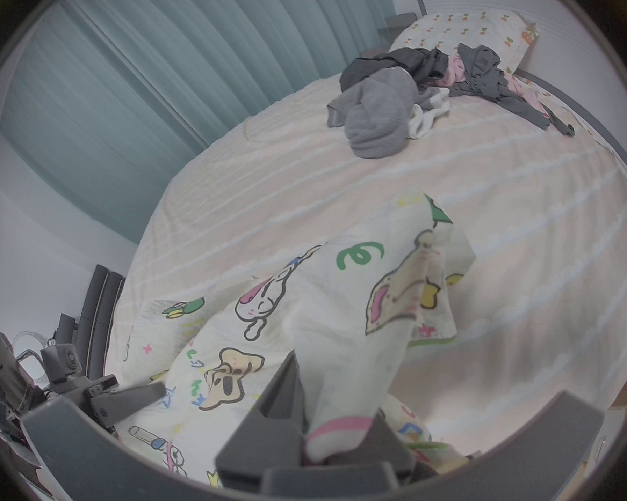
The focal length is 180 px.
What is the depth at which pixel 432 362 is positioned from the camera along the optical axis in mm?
130

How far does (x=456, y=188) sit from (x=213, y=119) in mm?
1504

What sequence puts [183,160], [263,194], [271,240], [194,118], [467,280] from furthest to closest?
[183,160] → [194,118] → [263,194] → [271,240] → [467,280]

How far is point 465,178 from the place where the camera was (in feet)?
0.644

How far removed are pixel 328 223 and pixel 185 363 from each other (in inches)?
8.80

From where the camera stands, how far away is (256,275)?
0.863ft

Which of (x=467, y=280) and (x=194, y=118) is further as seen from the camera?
(x=194, y=118)

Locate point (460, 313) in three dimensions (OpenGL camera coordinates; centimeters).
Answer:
(14.1, -5.9, -13.9)

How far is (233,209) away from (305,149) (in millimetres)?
219

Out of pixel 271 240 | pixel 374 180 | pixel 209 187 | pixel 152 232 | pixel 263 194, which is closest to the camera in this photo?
pixel 374 180

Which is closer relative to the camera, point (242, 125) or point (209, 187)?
point (209, 187)

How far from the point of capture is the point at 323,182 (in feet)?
1.004

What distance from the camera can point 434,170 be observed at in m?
0.222

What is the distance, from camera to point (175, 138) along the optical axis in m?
1.028

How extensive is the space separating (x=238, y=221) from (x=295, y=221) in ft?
0.498

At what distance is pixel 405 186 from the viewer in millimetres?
229

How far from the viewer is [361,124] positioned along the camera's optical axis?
27.6cm

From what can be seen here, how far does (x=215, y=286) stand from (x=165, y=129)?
4.910 ft

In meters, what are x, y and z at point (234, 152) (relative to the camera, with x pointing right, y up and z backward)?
(-0.306, 0.387, -0.623)

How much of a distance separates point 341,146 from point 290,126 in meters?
0.269

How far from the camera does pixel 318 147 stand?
1.213 feet

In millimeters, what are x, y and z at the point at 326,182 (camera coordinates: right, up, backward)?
(24, 116, -301)

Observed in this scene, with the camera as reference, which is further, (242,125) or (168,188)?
(168,188)
